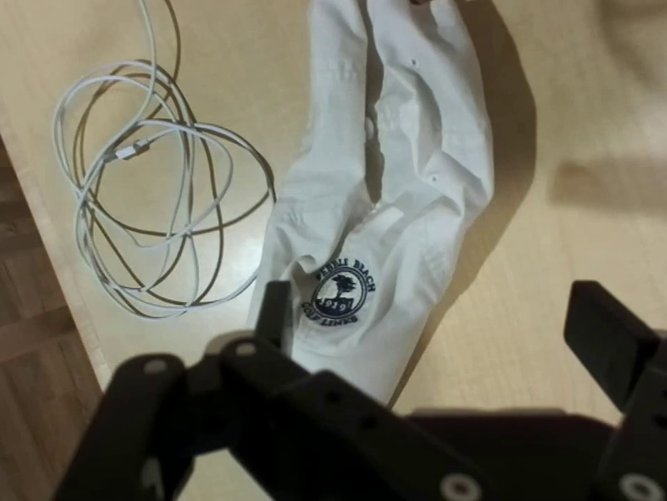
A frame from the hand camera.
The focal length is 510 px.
Operator: I'd like the distance from the camera to the point at 282,213.
Robot: 323 millimetres
Operator: Need depth of the point at 604,203 from the camera.
Robot: 292 millimetres
Operator: Find the distance between the point at 381,116 and the camera.
Robot: 290 millimetres
Operator: I'd like the distance from the camera to the point at 329,48.
Robot: 279 millimetres
